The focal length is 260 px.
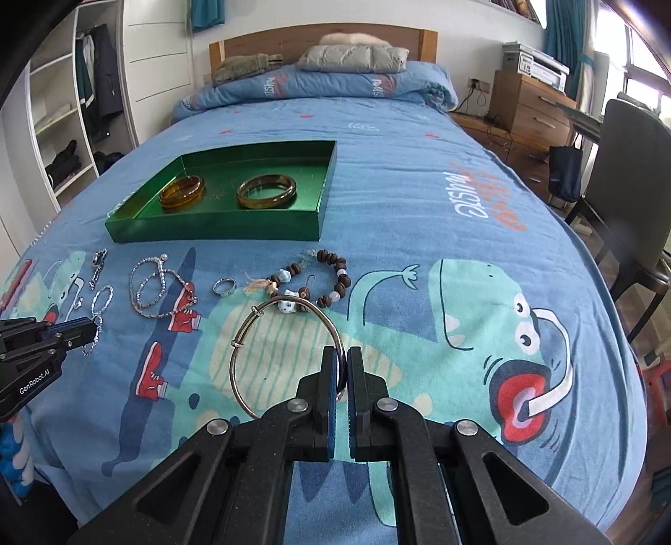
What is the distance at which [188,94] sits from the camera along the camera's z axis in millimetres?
1010

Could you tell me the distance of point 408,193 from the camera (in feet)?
1.032

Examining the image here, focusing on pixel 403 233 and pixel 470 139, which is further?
pixel 470 139

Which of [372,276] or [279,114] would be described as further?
[279,114]

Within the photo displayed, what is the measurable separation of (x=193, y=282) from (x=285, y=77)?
1.318 metres

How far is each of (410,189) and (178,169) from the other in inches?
16.10

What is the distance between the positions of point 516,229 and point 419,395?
0.844 feet

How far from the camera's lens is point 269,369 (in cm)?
16.6

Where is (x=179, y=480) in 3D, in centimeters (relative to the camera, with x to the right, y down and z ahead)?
(-4.4, 5.2, 4.4)

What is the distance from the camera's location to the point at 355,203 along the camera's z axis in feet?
0.954

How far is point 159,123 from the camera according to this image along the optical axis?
1158mm

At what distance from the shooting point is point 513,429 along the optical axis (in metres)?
0.125

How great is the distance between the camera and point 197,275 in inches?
8.41

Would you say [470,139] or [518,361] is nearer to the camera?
[518,361]

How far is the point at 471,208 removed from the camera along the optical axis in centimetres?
29.3

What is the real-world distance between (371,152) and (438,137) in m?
0.279

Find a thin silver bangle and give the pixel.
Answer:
[236,345]

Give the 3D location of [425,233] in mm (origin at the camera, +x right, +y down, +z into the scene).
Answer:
(86, -54, 252)
